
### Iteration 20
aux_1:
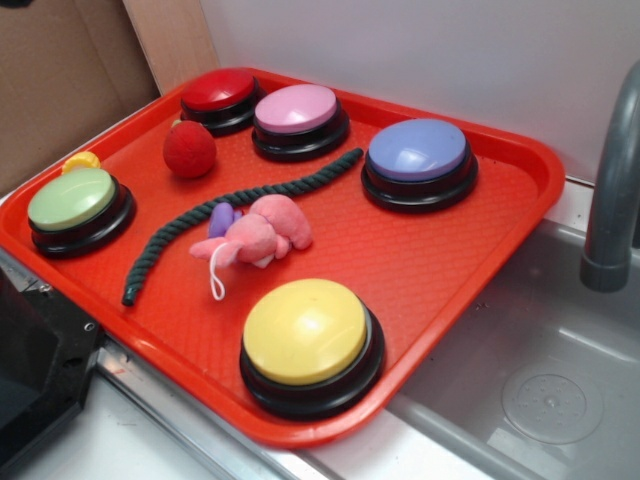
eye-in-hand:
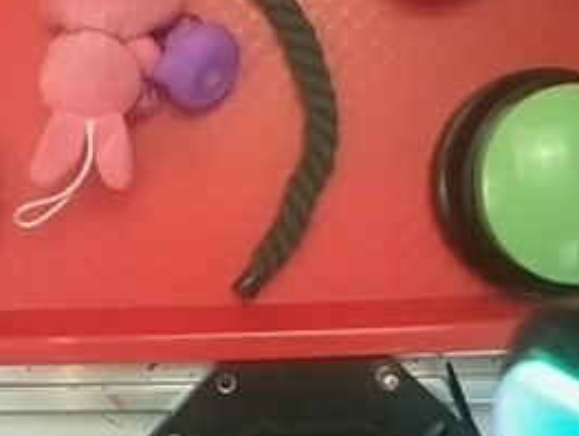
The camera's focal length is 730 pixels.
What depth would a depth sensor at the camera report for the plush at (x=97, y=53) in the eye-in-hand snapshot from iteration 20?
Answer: About 9.5 in.

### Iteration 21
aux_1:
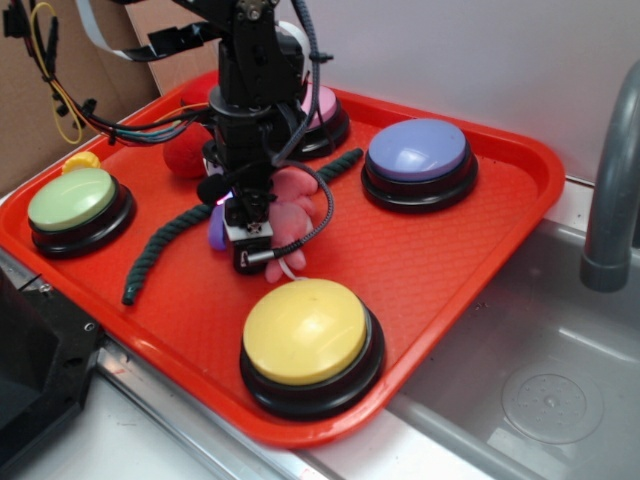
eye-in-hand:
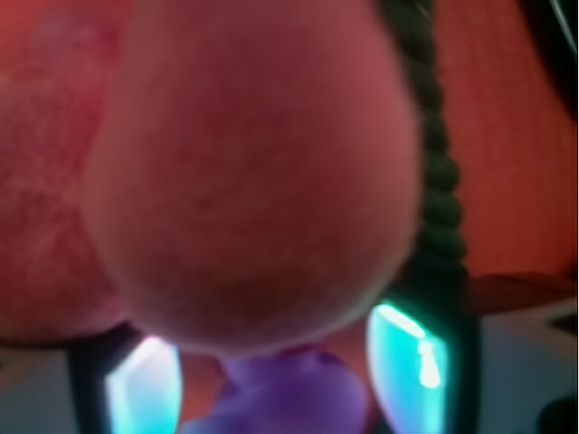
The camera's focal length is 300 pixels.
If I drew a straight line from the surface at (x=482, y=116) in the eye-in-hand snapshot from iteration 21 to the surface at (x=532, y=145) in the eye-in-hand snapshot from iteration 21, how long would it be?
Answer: About 0.8 in.
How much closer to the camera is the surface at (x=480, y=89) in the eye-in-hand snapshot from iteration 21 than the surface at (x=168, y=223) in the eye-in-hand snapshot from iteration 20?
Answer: 8.4 in.
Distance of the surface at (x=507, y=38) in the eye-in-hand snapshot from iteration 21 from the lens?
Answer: About 2.6 in.
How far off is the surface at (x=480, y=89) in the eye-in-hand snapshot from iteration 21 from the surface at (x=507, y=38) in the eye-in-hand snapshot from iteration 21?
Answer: About 0.6 in.
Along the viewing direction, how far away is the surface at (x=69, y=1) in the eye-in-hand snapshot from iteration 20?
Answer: About 9.7 in.
